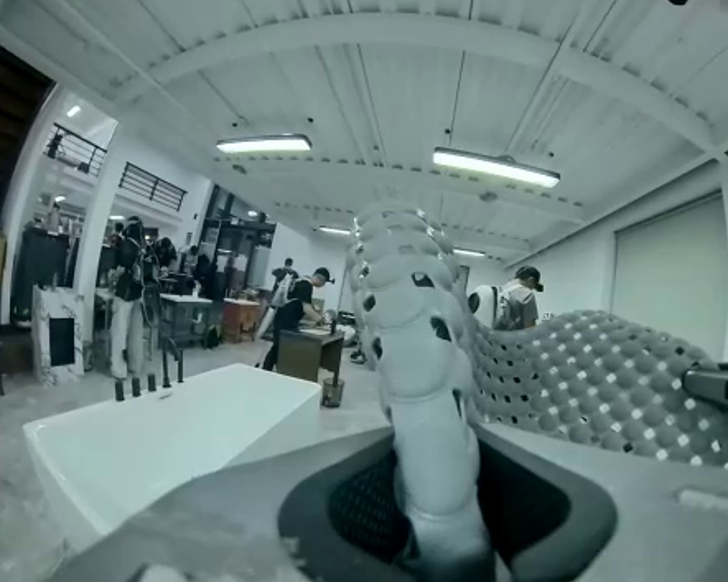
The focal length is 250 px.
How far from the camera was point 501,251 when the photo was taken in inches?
162.51

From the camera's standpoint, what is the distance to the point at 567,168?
1834 mm

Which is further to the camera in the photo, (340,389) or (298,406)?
(340,389)

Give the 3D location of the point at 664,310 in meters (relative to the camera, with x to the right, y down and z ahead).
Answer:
(2.782, 0.171, 1.259)

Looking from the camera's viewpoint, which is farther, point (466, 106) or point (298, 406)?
point (466, 106)

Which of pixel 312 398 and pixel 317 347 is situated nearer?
pixel 312 398

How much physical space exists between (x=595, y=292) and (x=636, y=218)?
1.04 metres

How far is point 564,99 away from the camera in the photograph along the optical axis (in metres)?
1.15

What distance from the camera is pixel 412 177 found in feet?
9.46

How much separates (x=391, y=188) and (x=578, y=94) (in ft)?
8.89

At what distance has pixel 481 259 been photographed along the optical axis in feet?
14.59

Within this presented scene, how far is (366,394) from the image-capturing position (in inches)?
119.81

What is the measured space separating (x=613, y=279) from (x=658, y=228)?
0.83 meters

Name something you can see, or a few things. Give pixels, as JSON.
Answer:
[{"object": "mat", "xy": [610, 375]}]

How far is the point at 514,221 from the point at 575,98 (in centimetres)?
260.0

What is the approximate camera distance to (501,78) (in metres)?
1.25

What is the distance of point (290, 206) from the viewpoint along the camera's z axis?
5.19m

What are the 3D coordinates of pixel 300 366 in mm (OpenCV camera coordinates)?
(-666, 765, 2557)
